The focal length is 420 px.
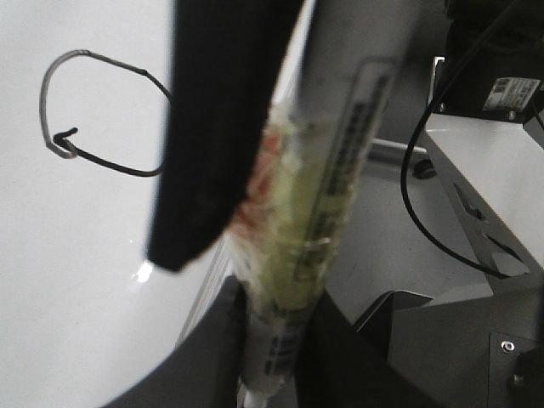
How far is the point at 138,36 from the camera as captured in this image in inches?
12.08

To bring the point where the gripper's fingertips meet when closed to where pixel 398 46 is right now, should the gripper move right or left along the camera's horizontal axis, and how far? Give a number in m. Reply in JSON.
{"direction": "right", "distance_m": 0.018}

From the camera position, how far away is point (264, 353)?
0.094 metres

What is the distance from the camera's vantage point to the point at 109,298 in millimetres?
256

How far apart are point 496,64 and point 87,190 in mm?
384

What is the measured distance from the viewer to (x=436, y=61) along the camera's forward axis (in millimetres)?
502

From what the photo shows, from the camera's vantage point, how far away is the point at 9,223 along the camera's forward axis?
24.0 cm

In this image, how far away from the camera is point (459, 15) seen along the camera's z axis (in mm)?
386

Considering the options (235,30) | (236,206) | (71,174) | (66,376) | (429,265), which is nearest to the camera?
(235,30)

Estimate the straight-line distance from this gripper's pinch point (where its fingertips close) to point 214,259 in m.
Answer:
0.183

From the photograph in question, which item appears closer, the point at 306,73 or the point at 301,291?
the point at 306,73

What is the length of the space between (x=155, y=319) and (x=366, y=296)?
3.104 feet

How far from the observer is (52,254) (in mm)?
247

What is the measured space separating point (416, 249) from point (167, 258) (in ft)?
3.977

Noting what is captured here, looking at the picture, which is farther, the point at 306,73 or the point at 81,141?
the point at 81,141

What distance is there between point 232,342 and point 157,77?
0.864ft

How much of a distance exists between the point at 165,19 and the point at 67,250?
0.183 metres

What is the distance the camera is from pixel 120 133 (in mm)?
284

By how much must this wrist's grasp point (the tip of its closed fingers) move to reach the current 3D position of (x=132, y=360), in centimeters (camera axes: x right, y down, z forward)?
(-8.4, 7.2, 13.9)

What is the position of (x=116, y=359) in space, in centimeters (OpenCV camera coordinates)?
(-9.3, 10.2, 25.2)

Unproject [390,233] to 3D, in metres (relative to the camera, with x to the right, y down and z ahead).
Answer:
(0.341, 0.134, 1.213)

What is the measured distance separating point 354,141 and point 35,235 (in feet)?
0.775

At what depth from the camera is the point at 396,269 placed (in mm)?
1163

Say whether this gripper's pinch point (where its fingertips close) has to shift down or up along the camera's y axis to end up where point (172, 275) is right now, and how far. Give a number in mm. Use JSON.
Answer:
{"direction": "down", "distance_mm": 26}

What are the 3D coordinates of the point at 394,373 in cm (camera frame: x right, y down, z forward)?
(2.0, 3.1, 7.1)

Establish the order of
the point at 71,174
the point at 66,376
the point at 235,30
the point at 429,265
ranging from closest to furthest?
the point at 235,30, the point at 66,376, the point at 71,174, the point at 429,265
